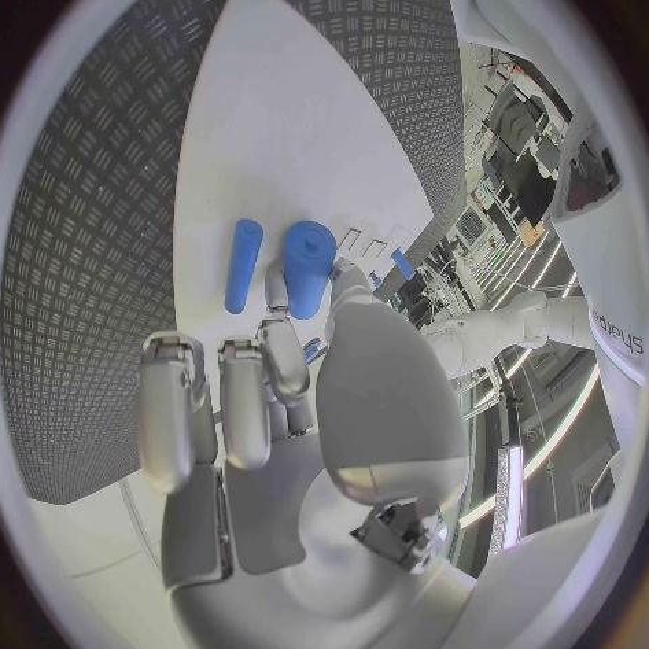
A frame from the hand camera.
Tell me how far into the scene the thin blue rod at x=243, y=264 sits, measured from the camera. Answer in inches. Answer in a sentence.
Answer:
The estimated depth of the thin blue rod at x=243, y=264 from the camera is 3.4 inches.
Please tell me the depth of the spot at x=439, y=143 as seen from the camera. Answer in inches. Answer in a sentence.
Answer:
The spot at x=439, y=143 sits 5.4 inches from the camera.
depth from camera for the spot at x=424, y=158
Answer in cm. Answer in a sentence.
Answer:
The spot at x=424, y=158 lies at roughly 14.6 centimetres from the camera.
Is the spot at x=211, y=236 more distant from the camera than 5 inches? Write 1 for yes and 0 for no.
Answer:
0
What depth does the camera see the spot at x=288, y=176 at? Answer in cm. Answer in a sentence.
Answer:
The spot at x=288, y=176 sits 8.3 centimetres from the camera.
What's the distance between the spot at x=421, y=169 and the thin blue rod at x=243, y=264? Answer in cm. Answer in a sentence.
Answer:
Going straight from the spot at x=421, y=169 to the thin blue rod at x=243, y=264 covers 19.8 centimetres.
